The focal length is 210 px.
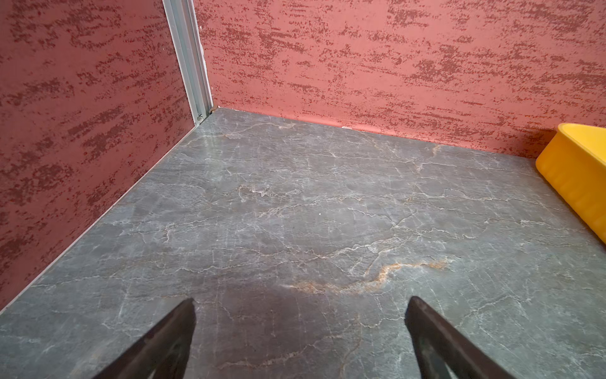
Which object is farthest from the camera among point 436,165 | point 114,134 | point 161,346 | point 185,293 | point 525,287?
point 436,165

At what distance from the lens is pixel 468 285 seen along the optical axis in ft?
0.694

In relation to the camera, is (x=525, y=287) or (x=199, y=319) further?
(x=525, y=287)

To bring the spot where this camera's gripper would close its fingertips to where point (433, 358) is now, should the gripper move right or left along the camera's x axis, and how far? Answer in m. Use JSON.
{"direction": "right", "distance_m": 0.051}

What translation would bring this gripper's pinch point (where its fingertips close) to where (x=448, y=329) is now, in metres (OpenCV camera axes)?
(0.051, -0.006, -0.021)

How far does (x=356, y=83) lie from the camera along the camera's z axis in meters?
0.391

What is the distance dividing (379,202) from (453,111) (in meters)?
0.255

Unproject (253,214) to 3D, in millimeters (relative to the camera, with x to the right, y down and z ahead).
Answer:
(-56, 29, 253)

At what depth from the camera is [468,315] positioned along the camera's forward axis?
7.55 inches

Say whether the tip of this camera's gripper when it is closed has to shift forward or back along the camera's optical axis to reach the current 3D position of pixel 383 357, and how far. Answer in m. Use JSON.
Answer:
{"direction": "forward", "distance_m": 0.072}

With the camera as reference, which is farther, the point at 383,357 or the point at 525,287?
the point at 525,287

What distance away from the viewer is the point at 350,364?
16.1 centimetres

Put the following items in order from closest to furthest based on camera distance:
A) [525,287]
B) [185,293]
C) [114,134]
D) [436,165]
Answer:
[185,293] < [525,287] < [114,134] < [436,165]

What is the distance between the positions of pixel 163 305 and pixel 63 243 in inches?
7.26

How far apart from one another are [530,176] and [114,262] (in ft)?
1.890

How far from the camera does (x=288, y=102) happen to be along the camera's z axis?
43.7cm

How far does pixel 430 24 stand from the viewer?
0.320 metres

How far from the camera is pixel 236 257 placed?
21.4cm

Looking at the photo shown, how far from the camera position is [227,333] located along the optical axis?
0.169 m

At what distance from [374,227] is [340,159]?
12.8 centimetres

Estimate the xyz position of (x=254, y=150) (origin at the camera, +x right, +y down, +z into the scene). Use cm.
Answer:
(-7.4, -5.6, 34.3)

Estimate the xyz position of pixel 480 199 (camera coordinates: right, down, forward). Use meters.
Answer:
(0.255, 0.015, 0.302)

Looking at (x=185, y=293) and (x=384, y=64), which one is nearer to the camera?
(x=185, y=293)

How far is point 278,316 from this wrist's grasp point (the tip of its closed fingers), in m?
0.102

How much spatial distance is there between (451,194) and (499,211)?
6.0 centimetres

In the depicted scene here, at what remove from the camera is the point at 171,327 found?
0.254ft

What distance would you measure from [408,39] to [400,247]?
303mm
